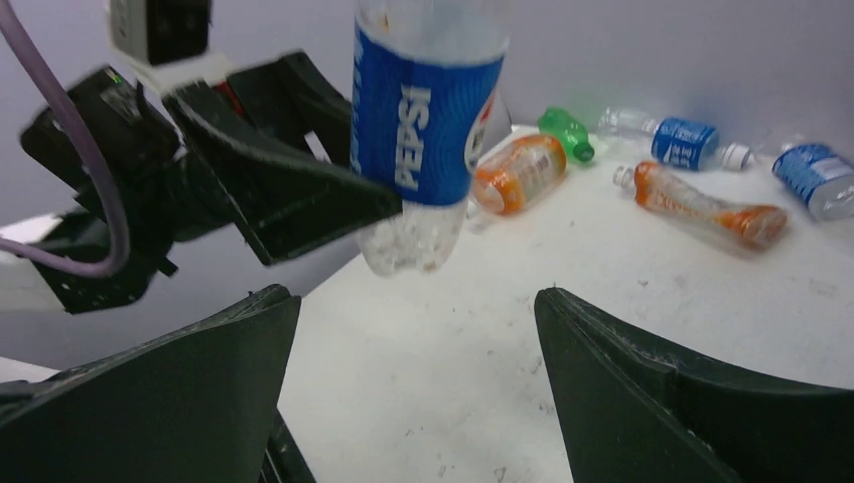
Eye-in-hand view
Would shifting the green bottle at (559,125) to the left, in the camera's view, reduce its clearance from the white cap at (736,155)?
no
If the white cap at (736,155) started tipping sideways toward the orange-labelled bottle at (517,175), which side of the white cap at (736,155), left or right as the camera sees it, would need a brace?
left
